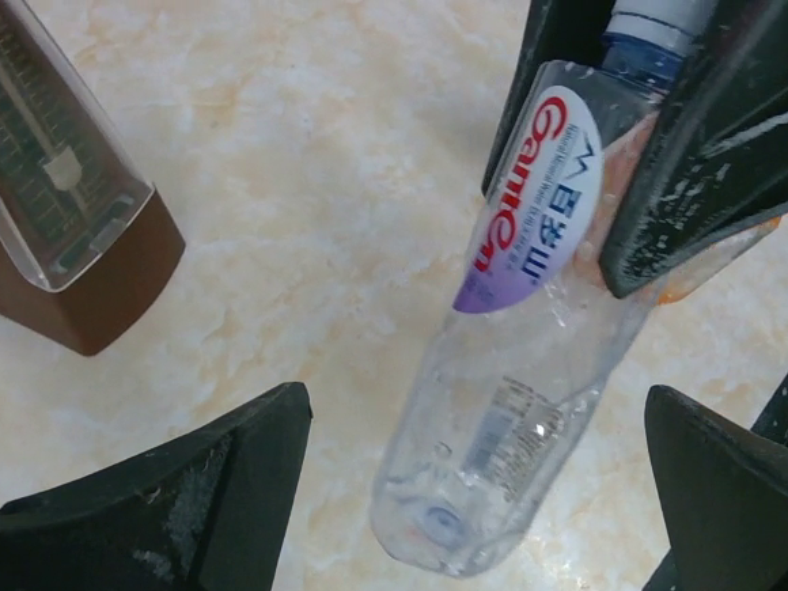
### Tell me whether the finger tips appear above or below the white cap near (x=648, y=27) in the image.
Below.

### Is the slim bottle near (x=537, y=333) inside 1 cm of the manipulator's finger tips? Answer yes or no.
No.

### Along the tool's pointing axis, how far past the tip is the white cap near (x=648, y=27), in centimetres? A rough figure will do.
Roughly 6 cm.

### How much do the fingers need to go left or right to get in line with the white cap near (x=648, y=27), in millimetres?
42 mm right.

